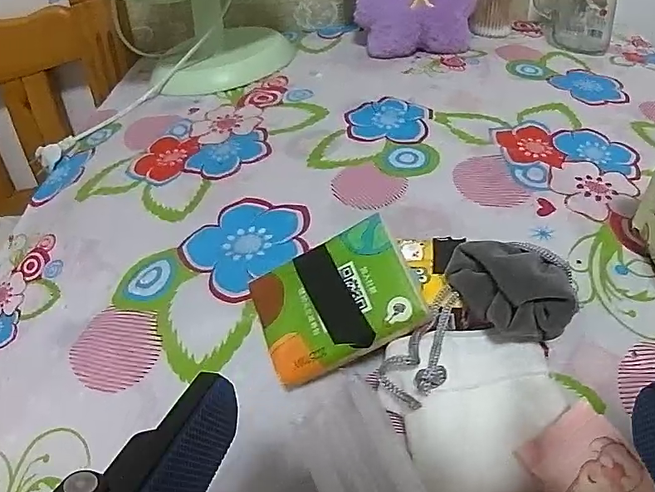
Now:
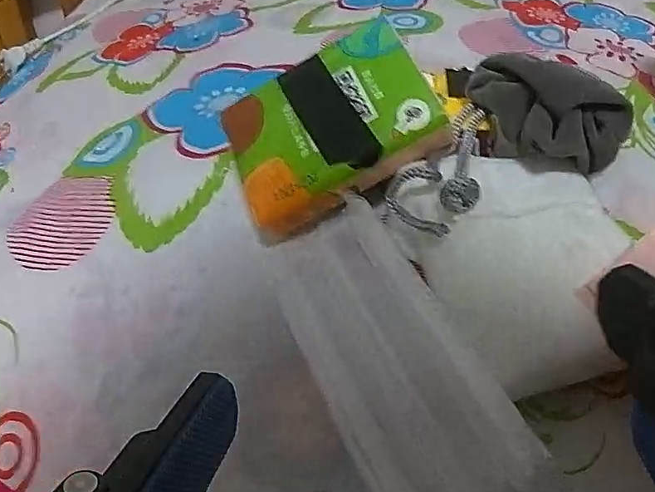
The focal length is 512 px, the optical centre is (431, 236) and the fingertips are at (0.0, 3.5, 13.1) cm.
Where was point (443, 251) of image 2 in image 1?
[417, 417]
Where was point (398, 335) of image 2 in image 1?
[381, 478]
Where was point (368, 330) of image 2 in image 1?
[361, 471]
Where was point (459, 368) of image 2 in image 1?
out of view
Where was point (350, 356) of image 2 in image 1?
[348, 490]
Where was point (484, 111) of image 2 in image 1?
[458, 294]
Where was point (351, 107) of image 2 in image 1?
[352, 298]
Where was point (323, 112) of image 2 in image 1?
[330, 299]
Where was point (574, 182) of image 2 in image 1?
[528, 351]
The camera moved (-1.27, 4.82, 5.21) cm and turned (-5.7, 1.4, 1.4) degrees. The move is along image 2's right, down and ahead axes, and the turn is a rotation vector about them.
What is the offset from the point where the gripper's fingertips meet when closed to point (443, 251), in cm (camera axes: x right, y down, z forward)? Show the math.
Match in image 1: (417, 417)
Lens distortion: too large to triangulate
Estimated depth ≈ 14.8 cm
Right of the camera = (x - centre x) · depth / focal length = (443 - 431) · 14.8 / 512 = 0.3 cm
Down from the camera = (y - centre y) · depth / focal length = (251 - 236) · 14.8 / 512 = 0.4 cm
Offset = (right, down, depth) - fingertips = (0.3, 0.4, 14.8) - (0.0, 3.5, 13.1) = (0.3, -3.1, 1.7) cm
If I closed now, would that point be between the fingertips? no
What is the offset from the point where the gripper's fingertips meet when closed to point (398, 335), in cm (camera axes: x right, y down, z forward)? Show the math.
Match in image 1: (381, 478)
Lens distortion: too large to triangulate
Estimated depth ≈ 13.1 cm
Right of the camera = (x - centre x) · depth / focal length = (398 - 431) · 13.1 / 512 = -0.8 cm
Down from the camera = (y - centre y) · depth / focal length = (335 - 236) · 13.1 / 512 = 2.5 cm
Offset = (right, down, depth) - fingertips = (-0.8, 2.5, 13.1) - (0.0, 3.5, 13.1) = (-0.8, -1.0, 0.0) cm
If I closed now, would that point be between the fingertips? yes
